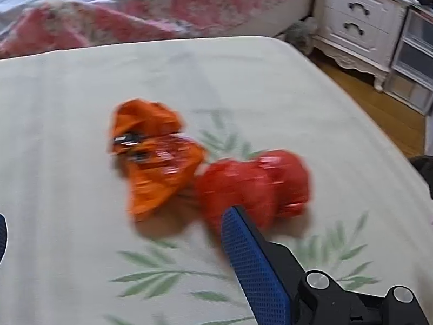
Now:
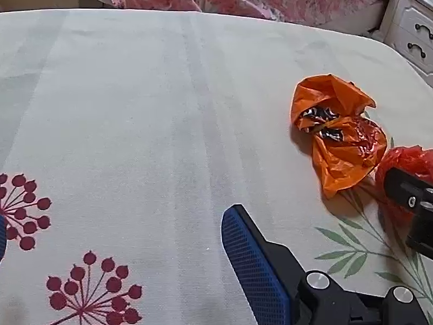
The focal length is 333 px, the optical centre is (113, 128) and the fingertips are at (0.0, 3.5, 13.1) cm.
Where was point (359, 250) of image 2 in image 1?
[171, 271]
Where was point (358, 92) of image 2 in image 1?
[159, 112]
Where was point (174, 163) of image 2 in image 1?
out of view
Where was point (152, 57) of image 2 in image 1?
out of view
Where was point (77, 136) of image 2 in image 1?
out of view
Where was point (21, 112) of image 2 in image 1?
out of view
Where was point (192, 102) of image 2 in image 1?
[20, 146]
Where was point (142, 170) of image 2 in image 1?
out of view
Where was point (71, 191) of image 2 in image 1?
out of view
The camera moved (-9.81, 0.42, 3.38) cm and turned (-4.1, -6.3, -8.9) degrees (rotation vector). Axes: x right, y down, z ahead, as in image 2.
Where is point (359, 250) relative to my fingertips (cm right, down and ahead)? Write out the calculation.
In image 1: (171, 271)
Lens distortion: too large to triangulate
Estimated depth ≈ 13.7 cm
Right of the camera ≈ 13.6 cm
Down from the camera ≈ 6.8 cm
Offset = (right, down, depth) − fingertips = (13.6, 6.8, 13.7) − (0.0, 3.5, 13.1) = (13.6, 3.3, 0.6) cm
Between the fingers? no
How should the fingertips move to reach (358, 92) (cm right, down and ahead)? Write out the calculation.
In image 1: (159, 112)
Lens distortion: too large to triangulate
Estimated depth ≈ 16.3 cm
Right of the camera ≈ 15.1 cm
Down from the camera ≈ -2.2 cm
Offset = (right, down, depth) − fingertips = (15.1, -2.2, 16.3) − (0.0, 3.5, 13.1) = (15.1, -5.7, 3.2) cm
Between the fingers? no
